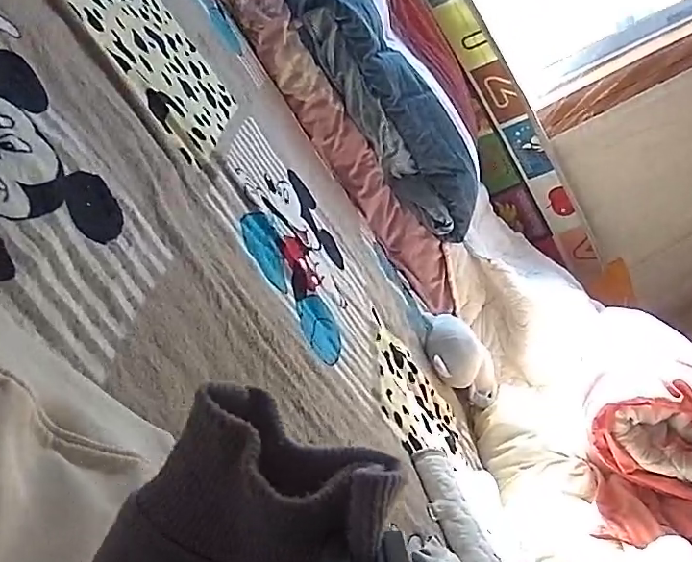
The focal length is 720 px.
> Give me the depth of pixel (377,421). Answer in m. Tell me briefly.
About 0.78 m from the camera.
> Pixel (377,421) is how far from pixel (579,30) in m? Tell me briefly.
Roughly 1.40 m.
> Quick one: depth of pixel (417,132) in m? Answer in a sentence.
I'd estimate 1.35 m.
